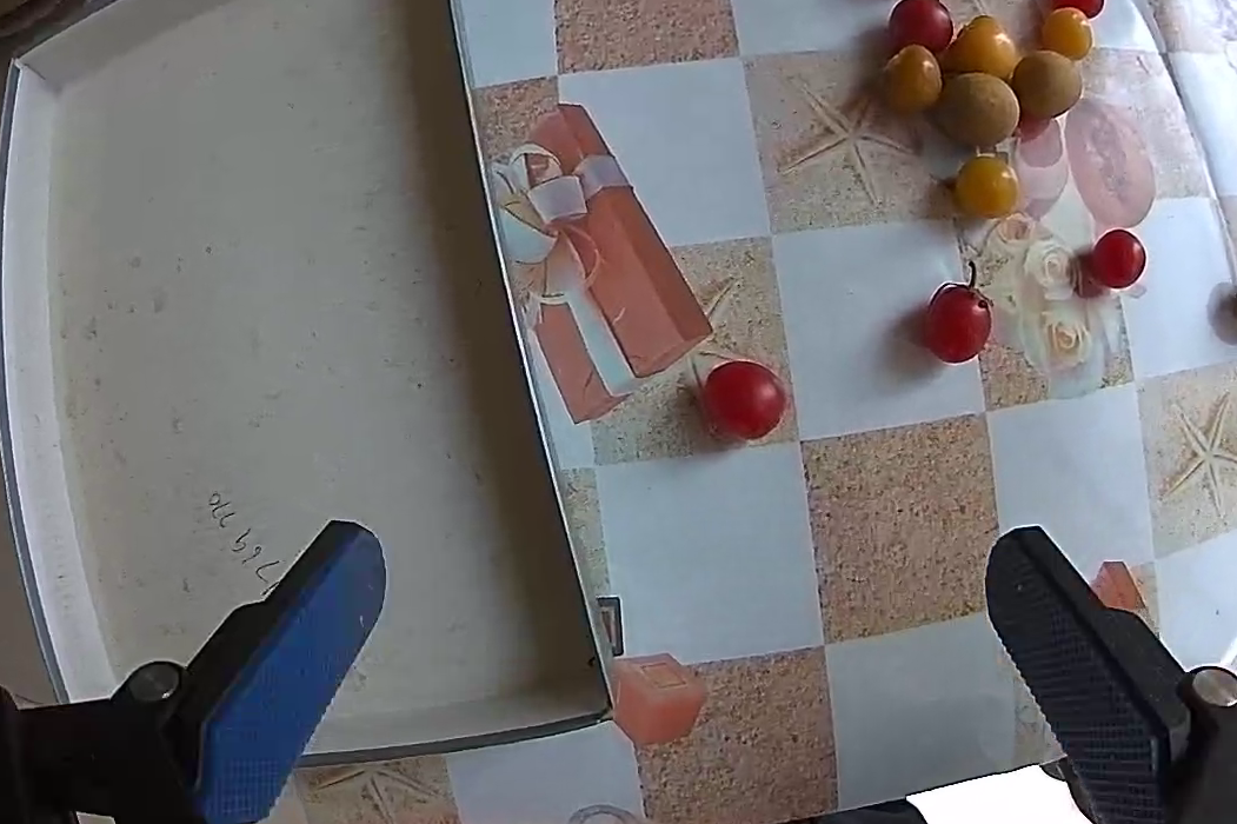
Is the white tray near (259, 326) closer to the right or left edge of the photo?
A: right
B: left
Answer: B
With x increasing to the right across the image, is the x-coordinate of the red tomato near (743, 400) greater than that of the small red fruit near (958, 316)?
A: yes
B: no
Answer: B
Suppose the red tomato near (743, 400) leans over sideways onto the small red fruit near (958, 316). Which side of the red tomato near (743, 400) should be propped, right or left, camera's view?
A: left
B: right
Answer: B
